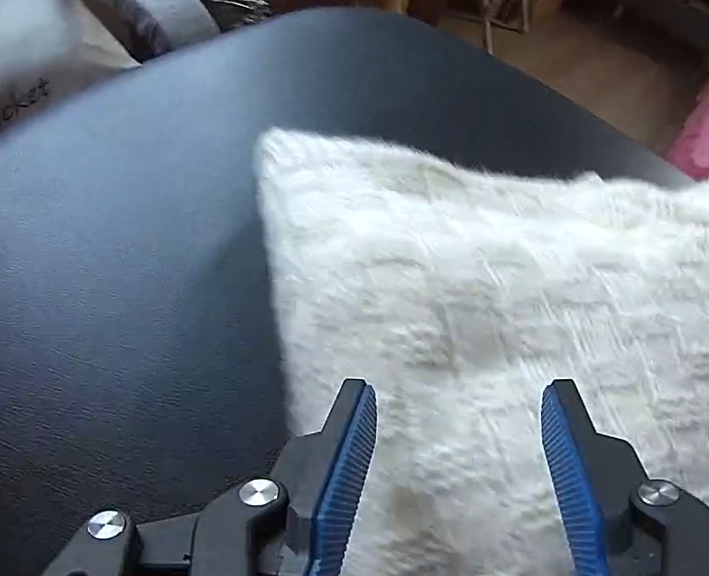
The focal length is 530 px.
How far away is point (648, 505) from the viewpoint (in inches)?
2.60

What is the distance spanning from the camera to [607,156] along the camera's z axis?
30.6 cm

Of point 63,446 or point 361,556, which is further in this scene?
point 63,446

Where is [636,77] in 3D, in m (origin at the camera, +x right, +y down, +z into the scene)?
(1.023, -0.790, 1.665)

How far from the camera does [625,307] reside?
0.572 ft

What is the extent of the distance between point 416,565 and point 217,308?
12.3 centimetres

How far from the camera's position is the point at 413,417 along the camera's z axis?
149 millimetres

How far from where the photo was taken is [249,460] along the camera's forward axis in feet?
0.562

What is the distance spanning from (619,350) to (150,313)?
17.5cm

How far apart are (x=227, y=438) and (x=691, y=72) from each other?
2415 mm

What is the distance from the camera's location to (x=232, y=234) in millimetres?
230

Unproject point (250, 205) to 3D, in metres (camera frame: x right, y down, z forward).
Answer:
(-0.049, -0.037, 0.242)

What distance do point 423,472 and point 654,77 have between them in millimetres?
2093

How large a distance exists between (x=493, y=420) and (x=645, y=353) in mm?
63

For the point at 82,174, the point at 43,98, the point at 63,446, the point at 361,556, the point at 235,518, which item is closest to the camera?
the point at 235,518

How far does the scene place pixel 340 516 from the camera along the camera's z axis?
0.083 metres

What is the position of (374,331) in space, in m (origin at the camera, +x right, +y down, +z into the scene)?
(0.006, 0.013, 0.165)

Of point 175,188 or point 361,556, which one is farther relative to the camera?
point 175,188

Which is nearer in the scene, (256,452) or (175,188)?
(256,452)

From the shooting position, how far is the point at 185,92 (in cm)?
29.1

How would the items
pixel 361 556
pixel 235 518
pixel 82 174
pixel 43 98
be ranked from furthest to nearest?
pixel 43 98 → pixel 82 174 → pixel 361 556 → pixel 235 518

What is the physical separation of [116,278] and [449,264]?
0.446 feet

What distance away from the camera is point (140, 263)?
0.214 metres
